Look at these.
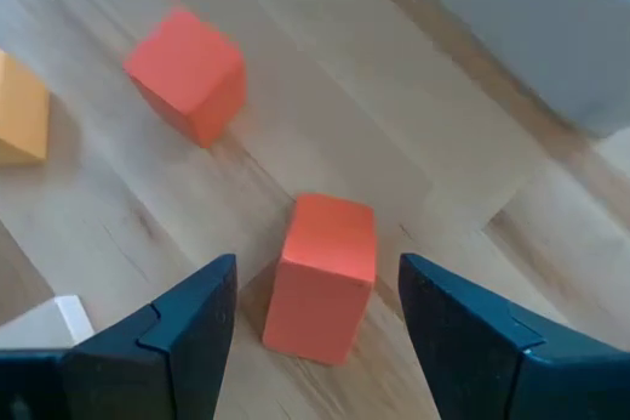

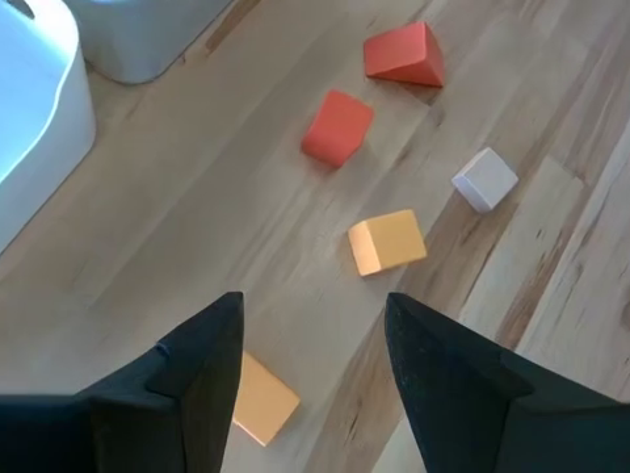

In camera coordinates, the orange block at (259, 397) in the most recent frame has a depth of 0.220 m.
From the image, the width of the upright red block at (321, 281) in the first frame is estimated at 0.030 m.
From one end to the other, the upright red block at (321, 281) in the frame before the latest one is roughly 0.058 m.
